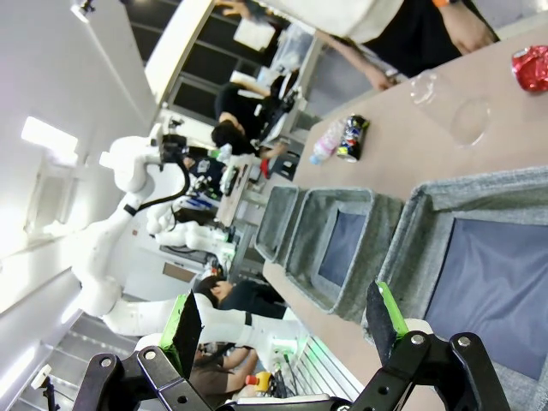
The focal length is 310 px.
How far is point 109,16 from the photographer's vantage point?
233.0 centimetres

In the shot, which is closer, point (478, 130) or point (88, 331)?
point (478, 130)

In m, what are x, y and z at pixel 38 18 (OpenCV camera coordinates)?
(-1.584, -1.324, 1.364)

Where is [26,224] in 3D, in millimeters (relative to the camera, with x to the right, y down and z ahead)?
(-2195, 98, 2183)

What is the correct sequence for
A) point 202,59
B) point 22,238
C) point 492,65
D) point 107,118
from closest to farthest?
point 492,65, point 22,238, point 107,118, point 202,59

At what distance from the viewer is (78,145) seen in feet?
9.473

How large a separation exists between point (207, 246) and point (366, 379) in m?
2.174

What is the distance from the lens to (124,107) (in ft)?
12.846

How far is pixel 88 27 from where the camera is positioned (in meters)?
2.081

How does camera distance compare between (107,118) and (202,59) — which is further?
(202,59)

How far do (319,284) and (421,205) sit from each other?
35.8 centimetres

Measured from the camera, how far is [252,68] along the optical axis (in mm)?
5525

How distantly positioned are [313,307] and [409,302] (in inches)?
12.95

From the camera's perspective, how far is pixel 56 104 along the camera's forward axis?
2141 millimetres

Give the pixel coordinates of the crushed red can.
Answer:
[533,67]

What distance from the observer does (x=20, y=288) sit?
7.056 feet

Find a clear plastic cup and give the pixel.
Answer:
(449, 106)

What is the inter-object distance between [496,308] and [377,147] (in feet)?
1.533

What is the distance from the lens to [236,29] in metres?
5.295
